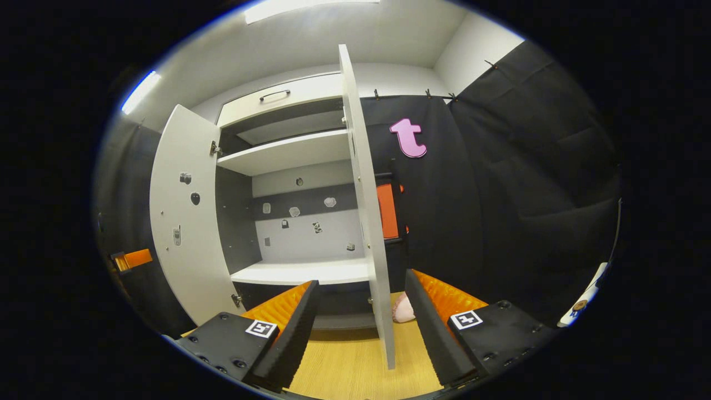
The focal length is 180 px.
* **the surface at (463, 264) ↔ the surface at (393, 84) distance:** 157.5 centimetres
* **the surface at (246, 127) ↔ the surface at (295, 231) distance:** 57.0 centimetres
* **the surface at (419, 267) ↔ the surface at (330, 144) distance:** 86.6 centimetres
